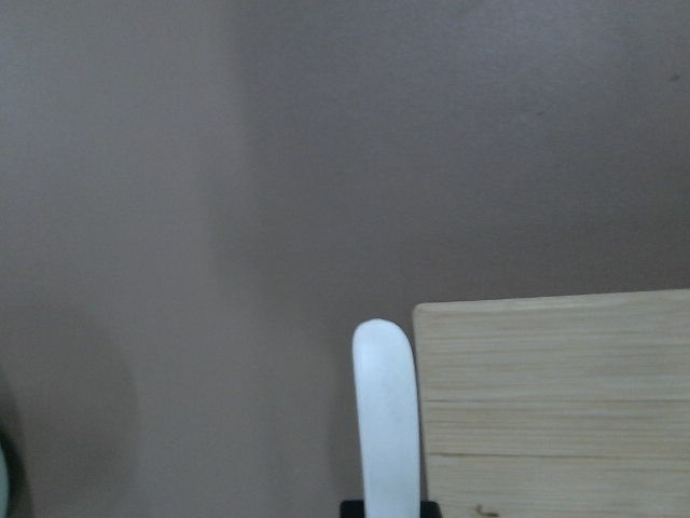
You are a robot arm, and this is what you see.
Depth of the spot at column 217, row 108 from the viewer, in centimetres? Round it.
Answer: About 26 centimetres.
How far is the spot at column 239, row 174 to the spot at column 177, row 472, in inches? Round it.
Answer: About 6 inches.
